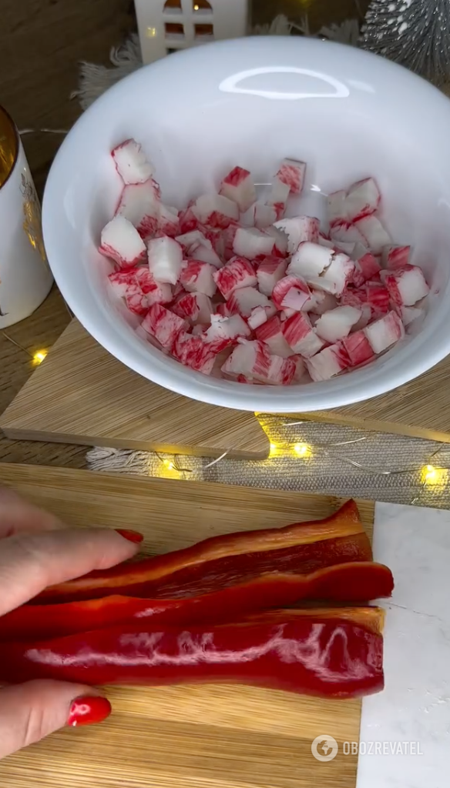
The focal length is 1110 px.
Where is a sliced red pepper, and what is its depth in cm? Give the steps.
Position in the image: (227, 559)
Opposite edges: (35, 599), (364, 533)
Span in pixels = √((364 − 35)² + (599 − 533)²) = 336 px
Physical span ≈ 11.0 cm
Depth = focal length × physical span / span in pixels = 1110 × 11.0 / 336 = 36.3 cm
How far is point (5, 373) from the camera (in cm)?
41.5
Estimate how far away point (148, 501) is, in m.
0.38
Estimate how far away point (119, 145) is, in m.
0.40
